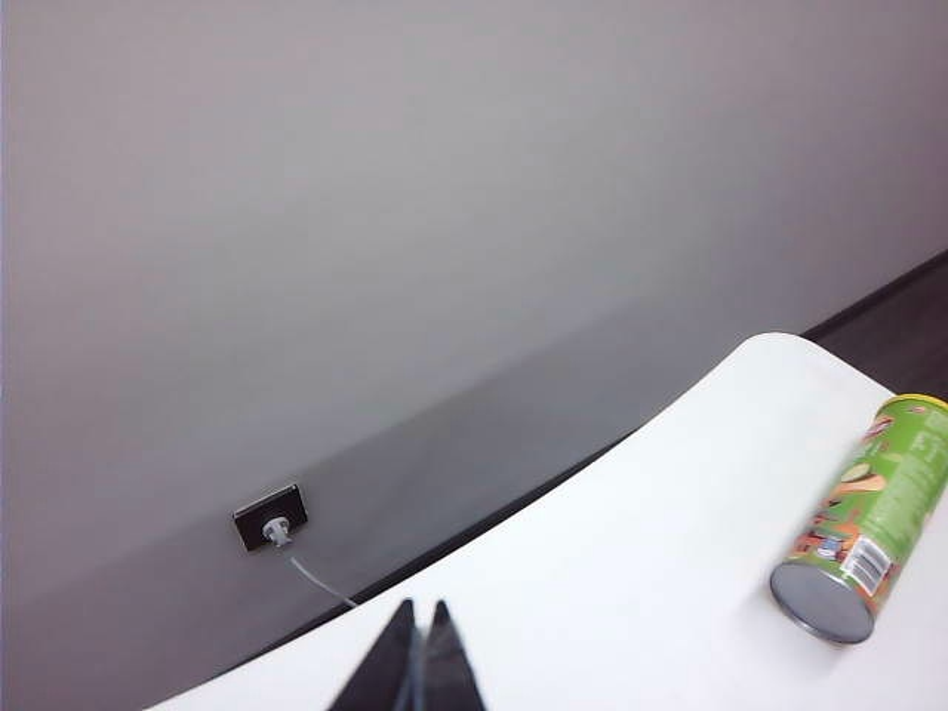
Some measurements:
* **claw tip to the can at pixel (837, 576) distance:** 420 mm.
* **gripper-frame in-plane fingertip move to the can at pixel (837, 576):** Right by 230 mm; down by 251 mm.
